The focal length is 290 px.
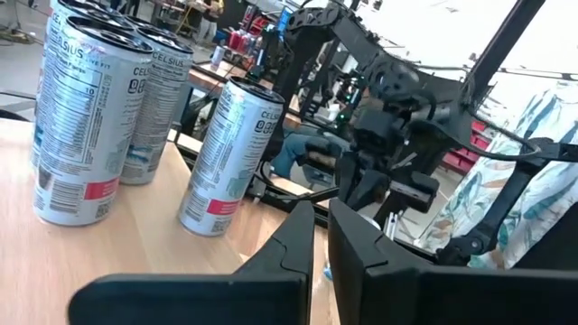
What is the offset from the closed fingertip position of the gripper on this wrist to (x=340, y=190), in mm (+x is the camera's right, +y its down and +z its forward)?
(55, 14, 270)

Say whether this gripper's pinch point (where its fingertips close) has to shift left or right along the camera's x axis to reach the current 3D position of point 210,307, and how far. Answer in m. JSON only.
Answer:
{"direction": "left", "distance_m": 0.020}

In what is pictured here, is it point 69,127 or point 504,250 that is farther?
point 504,250

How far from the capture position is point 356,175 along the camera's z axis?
38.7cm

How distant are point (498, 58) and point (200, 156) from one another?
24.27 inches

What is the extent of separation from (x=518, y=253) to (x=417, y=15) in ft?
12.447

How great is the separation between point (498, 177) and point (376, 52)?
229.7 centimetres

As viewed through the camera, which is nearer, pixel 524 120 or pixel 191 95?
pixel 191 95

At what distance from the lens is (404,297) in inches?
1.76

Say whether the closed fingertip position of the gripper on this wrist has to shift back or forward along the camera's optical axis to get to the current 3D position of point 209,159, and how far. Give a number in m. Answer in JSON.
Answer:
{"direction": "forward", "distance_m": 0.159}

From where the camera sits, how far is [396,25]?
4614 millimetres

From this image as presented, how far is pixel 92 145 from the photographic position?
0.701ft

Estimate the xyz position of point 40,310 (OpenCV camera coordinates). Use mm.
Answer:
(-154, 89, 178)

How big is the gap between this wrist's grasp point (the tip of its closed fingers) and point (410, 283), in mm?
67

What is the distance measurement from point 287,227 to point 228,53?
7.412 feet

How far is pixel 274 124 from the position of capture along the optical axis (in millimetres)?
275

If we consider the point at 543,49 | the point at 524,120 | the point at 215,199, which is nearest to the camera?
the point at 215,199

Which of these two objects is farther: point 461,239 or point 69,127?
point 461,239

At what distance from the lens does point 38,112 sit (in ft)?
0.872

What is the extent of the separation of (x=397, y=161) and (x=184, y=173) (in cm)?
28.3

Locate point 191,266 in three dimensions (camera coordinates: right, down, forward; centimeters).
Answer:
(-8.9, 9.1, 26.1)

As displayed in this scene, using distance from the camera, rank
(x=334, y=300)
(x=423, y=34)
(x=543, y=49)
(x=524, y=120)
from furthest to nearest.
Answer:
(x=423, y=34), (x=543, y=49), (x=524, y=120), (x=334, y=300)

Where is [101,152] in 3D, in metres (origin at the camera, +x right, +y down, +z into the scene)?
(-0.143, -0.010, 0.220)

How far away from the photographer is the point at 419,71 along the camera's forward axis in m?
0.424

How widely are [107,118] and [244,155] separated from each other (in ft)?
0.358

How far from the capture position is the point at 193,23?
196.27 inches

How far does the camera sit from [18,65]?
2686 millimetres
